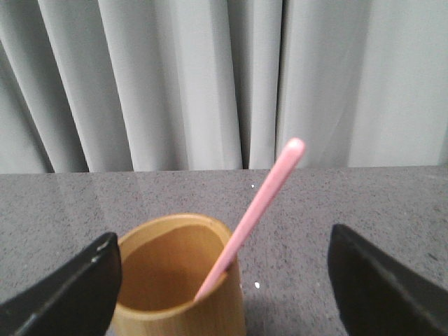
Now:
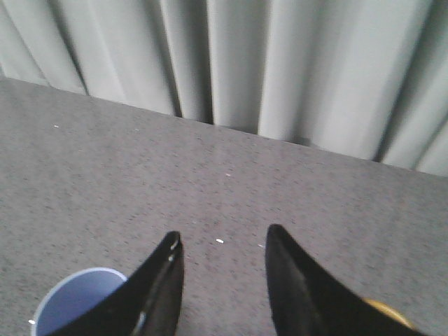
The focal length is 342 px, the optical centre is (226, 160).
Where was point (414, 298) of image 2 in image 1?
[278, 257]
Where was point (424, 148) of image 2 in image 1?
[274, 146]
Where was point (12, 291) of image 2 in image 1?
out of view
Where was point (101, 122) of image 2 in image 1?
out of view
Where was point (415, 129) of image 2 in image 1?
[259, 128]
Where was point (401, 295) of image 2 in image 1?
[266, 257]
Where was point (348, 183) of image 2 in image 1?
[217, 188]
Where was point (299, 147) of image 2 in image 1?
[173, 172]
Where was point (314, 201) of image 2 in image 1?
[185, 207]
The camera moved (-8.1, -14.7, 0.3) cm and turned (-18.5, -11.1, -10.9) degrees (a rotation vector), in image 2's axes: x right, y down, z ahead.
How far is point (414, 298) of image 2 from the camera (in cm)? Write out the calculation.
Match in image 1: (278, 257)
Lens distortion: small
With the camera's turn undone = (278, 257) rotated by (18.5, 11.1, 10.9) degrees = (336, 161)
Disparity in y = 161 - 298 = -137 px
Pixels from centre = 161 - 160 = 1 px
Depth = (focal length * move down - pixels from centre * move ahead) / disparity = (342 * (-14.7) - 1 * 0.3) / (-137) = (-5027.4 - 0.3) / (-137) = -5027.7 / (-137) = 36.7 cm
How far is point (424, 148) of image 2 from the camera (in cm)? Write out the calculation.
Match in image 1: (274, 146)
Lens distortion: small
With the camera's turn undone = (274, 146) rotated by (18.5, 11.1, 10.9) degrees = (364, 44)
Disparity in y = 44 - 148 = -104 px
Pixels from centre = 44 - 160 = -116 px
Depth = (focal length * move down - pixels from centre * move ahead) / disparity = (342 * (-14.7) - (-116) * 0.3) / (-104) = (-5027.4 - (-34.8)) / (-104) = -4992.6 / (-104) = 48.0 cm
